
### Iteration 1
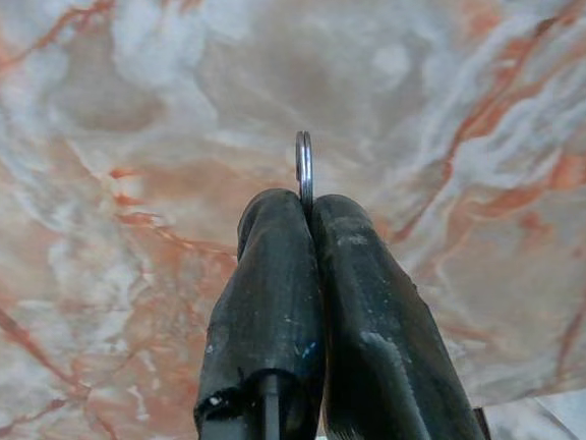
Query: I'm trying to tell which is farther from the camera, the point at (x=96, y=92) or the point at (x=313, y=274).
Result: point at (x=96, y=92)
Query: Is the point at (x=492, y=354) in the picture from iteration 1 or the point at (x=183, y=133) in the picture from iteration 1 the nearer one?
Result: point at (x=183, y=133) in the picture from iteration 1

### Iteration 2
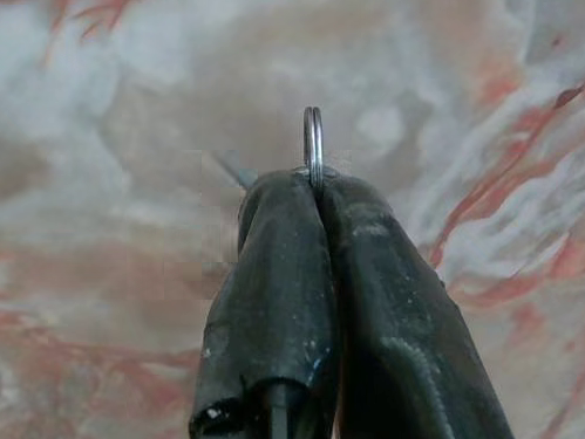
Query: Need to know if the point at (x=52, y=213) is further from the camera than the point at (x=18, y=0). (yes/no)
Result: Yes.

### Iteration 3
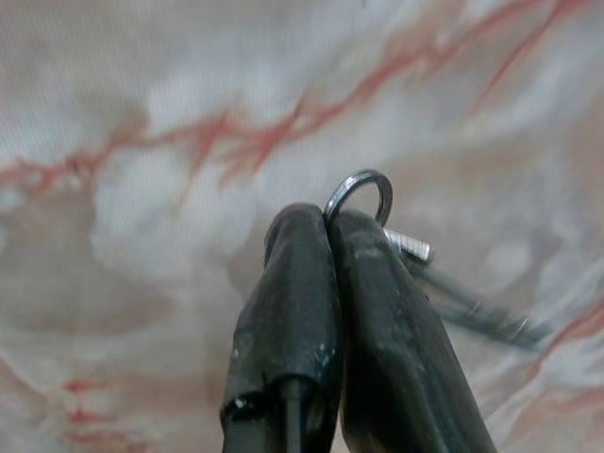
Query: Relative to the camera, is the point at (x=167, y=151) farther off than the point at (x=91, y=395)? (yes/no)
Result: No.
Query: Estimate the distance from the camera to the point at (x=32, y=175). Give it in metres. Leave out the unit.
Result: 0.123
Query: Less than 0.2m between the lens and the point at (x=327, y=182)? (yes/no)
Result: Yes.
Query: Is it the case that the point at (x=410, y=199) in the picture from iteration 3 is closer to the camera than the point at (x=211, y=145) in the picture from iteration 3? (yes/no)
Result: No.
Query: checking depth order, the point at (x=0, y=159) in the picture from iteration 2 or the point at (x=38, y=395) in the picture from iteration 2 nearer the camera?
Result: point at (x=0, y=159) in the picture from iteration 2
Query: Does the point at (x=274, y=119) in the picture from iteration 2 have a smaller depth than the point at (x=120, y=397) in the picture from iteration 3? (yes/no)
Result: No.
